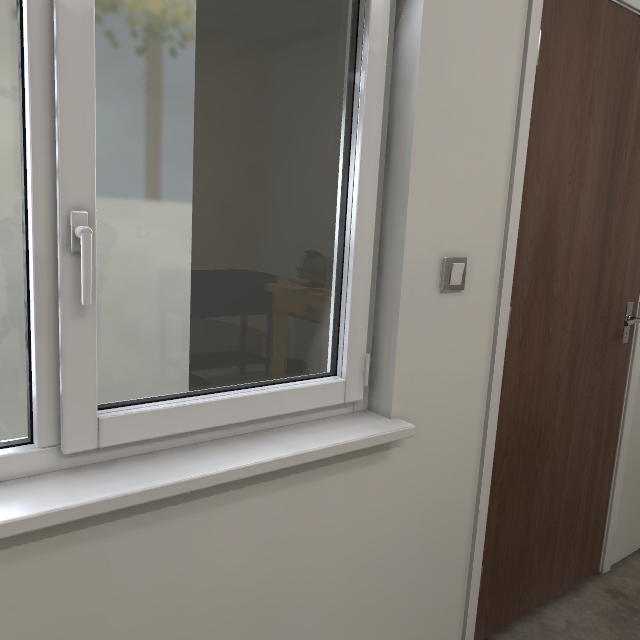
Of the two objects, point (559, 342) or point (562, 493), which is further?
point (562, 493)

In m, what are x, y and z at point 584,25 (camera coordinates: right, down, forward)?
(0.754, -0.839, 1.722)

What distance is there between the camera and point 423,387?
1557mm

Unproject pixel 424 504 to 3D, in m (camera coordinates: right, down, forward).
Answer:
(0.283, 0.501, 1.639)

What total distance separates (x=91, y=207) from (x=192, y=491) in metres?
0.570

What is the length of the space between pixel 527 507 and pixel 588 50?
4.641ft

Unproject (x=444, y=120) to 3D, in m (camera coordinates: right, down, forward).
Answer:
(0.297, -0.476, 1.442)

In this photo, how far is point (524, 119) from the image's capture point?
1603 mm

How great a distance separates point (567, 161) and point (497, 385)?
2.277 feet

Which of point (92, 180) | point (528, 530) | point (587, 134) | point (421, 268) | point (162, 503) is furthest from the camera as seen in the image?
point (528, 530)

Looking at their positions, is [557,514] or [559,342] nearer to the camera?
[559,342]

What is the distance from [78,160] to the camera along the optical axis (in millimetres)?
1019

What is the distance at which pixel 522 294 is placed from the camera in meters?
1.757

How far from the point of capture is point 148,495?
1066 millimetres

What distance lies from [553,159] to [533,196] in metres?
0.134

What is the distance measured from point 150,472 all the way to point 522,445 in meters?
1.225

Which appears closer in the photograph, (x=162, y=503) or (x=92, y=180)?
(x=92, y=180)

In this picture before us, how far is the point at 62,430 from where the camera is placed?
108.2 cm

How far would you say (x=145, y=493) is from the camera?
106.2 centimetres

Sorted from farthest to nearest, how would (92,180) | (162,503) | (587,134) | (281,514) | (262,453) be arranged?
(587,134), (281,514), (262,453), (162,503), (92,180)

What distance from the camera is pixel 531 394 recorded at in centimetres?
187.4

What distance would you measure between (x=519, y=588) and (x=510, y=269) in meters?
1.107

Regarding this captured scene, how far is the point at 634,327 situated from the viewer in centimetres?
221.8
